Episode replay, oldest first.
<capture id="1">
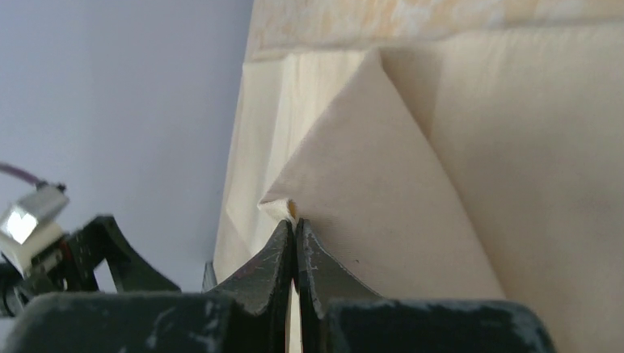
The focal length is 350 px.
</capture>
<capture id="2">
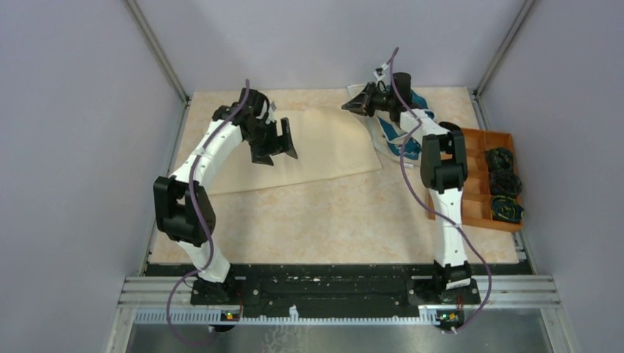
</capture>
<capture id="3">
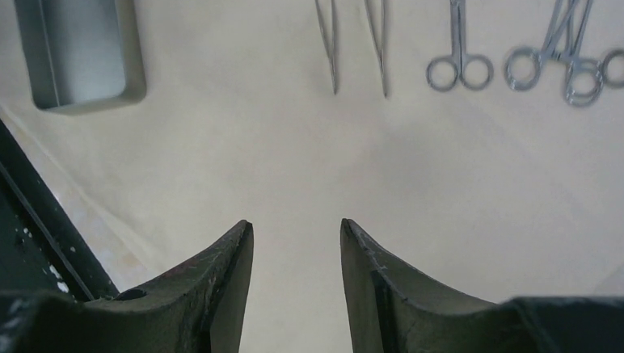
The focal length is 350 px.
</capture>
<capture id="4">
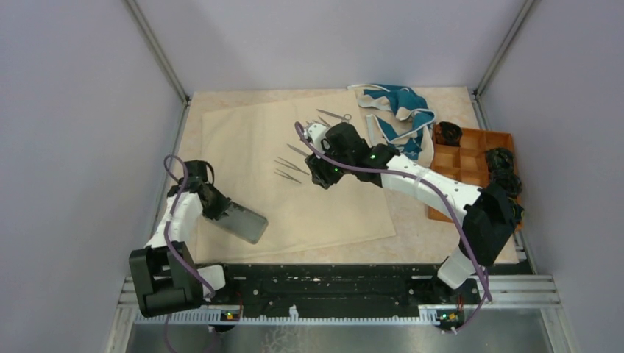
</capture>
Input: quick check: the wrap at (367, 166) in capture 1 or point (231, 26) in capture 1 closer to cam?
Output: the wrap at (367, 166) in capture 1
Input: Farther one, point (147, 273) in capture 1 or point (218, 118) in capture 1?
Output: point (218, 118) in capture 1
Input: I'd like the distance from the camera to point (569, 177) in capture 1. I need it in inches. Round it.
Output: about 6 inches
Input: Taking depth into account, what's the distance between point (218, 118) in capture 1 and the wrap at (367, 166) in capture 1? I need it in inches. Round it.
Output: about 25 inches
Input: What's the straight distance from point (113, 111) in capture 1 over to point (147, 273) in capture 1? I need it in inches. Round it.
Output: about 17 inches
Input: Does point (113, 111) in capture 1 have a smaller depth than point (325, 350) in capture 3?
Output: no
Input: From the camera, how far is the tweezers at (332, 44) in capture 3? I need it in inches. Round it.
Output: about 12 inches
